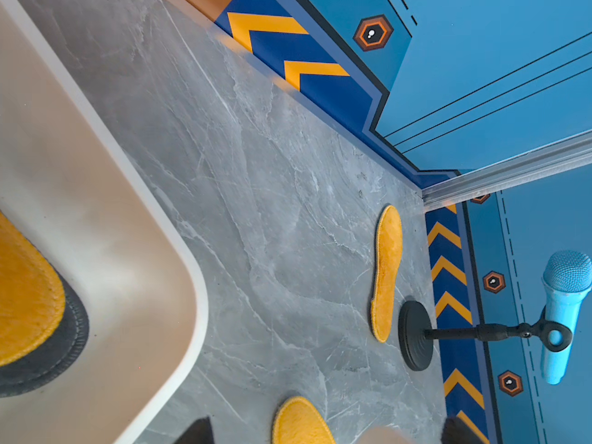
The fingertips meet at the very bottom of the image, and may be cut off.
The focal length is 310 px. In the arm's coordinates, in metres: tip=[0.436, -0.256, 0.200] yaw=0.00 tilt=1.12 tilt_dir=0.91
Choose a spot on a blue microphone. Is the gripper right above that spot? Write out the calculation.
Blue microphone: pixel (569, 278)
Spot straight below the gripper: (166, 409)
Offset right in the image: about 0.351 m
Offset up in the image: about 0.109 m
Image right, in the arm's axes = (cos(yaw), sin(yaw)) = (cos(0.00), sin(0.00)) = (1.000, 0.000)
Image up, in the arm's axes = (-sin(yaw), cos(yaw)) = (0.000, 1.000)
Move = offset right * image right + offset up * image up = 0.351 * (1.000, 0.000) + 0.109 * (0.000, 1.000) = (0.351, 0.109) m
Goal = tip + move = (0.436, -0.256) + (0.351, 0.109) = (0.787, -0.147) m
Length of the move = sqrt(0.351^2 + 0.109^2) = 0.368 m
Lined up (within 0.02 m)? 0.368 >= 0.02, so no
